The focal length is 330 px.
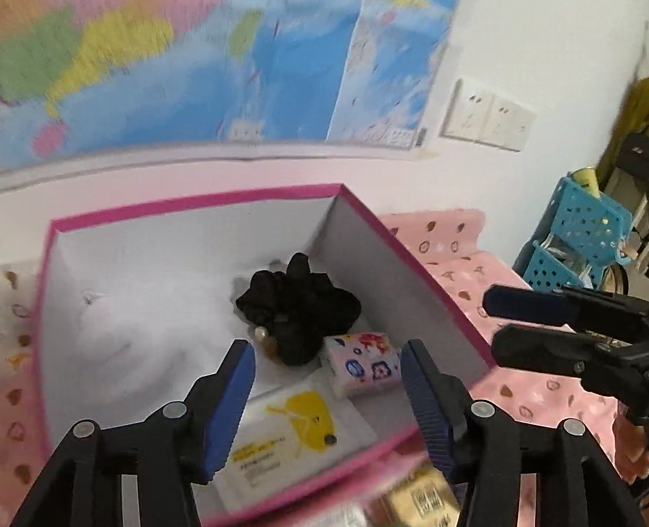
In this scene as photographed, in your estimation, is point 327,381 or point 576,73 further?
point 576,73

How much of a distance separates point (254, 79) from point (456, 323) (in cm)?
26.9

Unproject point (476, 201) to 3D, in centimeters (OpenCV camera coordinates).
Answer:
(28.1, -11.4, 55.5)

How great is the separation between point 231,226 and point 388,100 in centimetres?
22.0

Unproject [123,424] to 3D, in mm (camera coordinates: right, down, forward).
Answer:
(-160, 128, 203)

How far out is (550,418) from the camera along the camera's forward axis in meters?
0.286

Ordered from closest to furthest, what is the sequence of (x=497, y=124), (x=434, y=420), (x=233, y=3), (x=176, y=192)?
(x=434, y=420)
(x=233, y=3)
(x=176, y=192)
(x=497, y=124)

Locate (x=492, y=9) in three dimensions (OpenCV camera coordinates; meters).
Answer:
(0.219, -0.334, 0.290)

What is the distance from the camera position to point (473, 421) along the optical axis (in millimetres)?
70

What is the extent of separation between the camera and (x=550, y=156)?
1.961 feet

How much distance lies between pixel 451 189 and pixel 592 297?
0.380 m

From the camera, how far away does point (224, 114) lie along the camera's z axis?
262 mm

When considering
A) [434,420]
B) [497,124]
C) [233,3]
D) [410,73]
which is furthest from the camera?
[497,124]

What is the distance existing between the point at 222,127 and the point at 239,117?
0.058ft

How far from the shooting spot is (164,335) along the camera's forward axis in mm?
276

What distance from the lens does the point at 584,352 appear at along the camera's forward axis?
0.095m

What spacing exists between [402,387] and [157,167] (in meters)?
0.305

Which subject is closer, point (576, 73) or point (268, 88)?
point (268, 88)

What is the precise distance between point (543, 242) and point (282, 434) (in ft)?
2.974

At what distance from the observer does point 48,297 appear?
0.564 feet

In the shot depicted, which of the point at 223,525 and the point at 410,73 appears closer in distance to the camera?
the point at 223,525

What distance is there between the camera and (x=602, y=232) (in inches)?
24.67

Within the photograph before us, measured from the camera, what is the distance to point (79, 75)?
17.1cm
